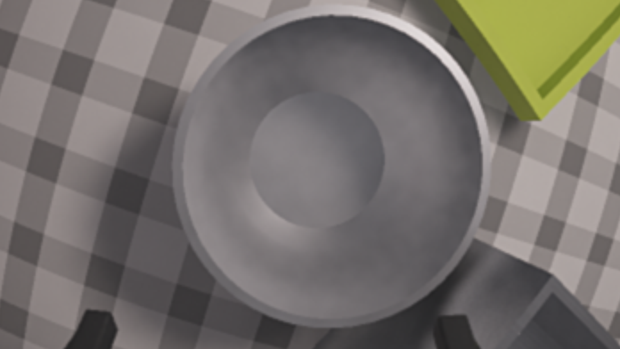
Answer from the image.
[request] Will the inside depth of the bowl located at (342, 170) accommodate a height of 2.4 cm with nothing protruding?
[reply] yes
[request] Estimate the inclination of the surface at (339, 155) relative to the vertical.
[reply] ~90°
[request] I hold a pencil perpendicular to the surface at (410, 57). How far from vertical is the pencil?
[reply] ~80°
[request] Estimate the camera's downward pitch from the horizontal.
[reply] ~80°
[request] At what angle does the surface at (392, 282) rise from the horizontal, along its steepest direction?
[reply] ~81°
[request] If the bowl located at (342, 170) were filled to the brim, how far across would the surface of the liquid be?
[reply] ~11.1 cm
